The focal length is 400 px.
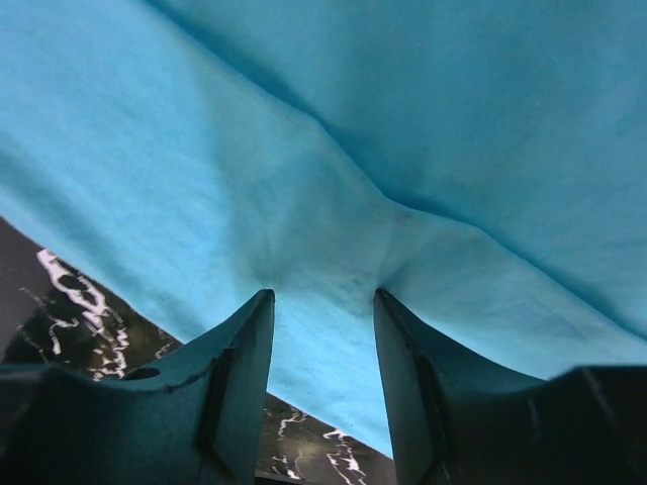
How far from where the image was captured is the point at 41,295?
0.205m

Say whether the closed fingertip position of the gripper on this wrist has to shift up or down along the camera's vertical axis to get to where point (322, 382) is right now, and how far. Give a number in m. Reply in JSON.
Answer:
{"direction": "down", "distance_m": 0.046}

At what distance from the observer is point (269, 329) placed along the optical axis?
135 mm

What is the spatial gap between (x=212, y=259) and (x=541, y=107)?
122 mm

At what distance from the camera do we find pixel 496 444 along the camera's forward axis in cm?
5.1

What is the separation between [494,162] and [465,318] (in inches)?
2.42

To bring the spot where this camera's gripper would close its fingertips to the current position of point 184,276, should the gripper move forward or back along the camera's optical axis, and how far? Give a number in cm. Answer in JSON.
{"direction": "forward", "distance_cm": 1.9}

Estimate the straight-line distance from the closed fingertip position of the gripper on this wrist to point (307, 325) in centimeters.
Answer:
2.4

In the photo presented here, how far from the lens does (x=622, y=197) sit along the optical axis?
0.348 feet

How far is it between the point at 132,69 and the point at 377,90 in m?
0.072

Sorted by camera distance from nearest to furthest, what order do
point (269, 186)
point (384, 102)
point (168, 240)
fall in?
point (384, 102) < point (269, 186) < point (168, 240)

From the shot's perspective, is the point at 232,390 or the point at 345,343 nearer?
the point at 232,390

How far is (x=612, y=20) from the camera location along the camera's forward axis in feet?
0.275

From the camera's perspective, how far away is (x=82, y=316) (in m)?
0.209

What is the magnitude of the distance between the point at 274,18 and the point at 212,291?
0.360 feet

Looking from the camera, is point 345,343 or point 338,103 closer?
point 338,103

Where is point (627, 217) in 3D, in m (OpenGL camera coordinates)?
(0.084, 0.008, -0.109)

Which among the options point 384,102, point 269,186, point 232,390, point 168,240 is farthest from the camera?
point 168,240

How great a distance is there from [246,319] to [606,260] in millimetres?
109

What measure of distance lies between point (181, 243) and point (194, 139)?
47 mm

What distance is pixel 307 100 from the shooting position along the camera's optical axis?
0.360 ft

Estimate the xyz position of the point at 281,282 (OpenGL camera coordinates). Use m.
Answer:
(-0.018, -0.014, -0.155)

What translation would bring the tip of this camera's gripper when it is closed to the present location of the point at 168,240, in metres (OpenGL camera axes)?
(-0.062, 0.022, -0.008)

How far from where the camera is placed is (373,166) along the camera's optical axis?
0.385ft

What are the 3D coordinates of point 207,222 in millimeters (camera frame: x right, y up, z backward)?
(-44, 9, -146)

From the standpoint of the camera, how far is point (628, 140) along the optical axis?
9.7 centimetres

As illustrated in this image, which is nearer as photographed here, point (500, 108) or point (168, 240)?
point (500, 108)
